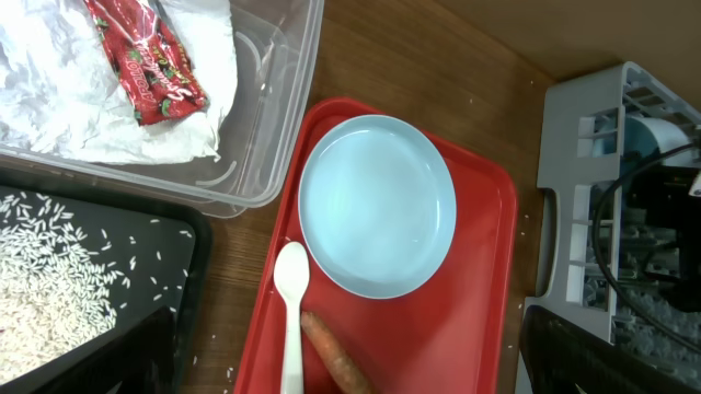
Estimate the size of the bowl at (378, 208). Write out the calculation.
Physical size ≈ 18.6 cm
Edge pixels: (377, 115), (377, 298)
Size in the image = 298 − 115 = 183 px
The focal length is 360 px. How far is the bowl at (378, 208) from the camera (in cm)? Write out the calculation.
Distance from the camera = focal length × physical size / size in the image = 360 × 18.6 / 183 = 36.6 cm
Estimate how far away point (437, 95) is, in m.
0.43
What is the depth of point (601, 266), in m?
0.41
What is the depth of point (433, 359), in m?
0.40
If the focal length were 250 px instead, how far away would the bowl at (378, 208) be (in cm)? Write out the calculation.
Distance from the camera = focal length × physical size / size in the image = 250 × 18.6 / 183 = 25.4 cm
